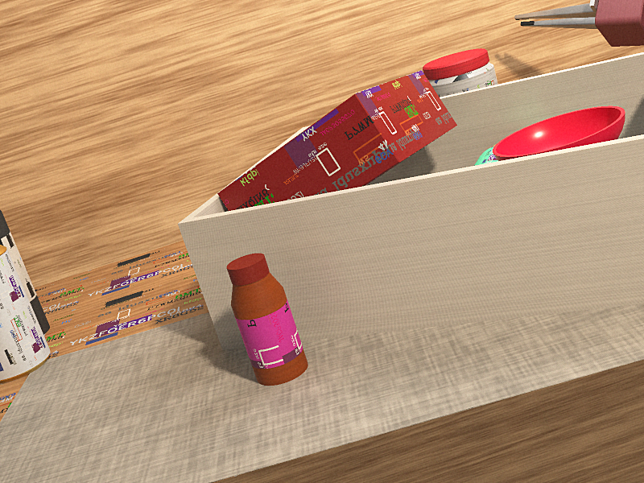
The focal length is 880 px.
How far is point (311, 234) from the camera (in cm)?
69.1
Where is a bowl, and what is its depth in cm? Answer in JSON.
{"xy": [563, 133], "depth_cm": 74.2}
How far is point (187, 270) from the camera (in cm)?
102.4
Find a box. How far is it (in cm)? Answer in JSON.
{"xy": [348, 145], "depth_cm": 71.6}
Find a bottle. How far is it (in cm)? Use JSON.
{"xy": [266, 321], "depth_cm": 65.3}
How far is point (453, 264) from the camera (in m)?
0.660
